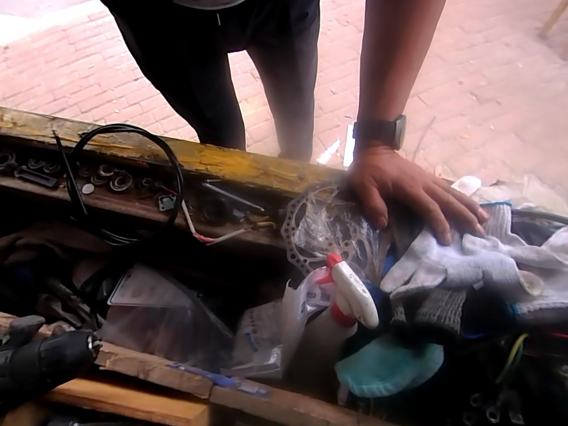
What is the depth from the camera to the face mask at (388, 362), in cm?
26.2
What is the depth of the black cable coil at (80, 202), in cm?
40.5
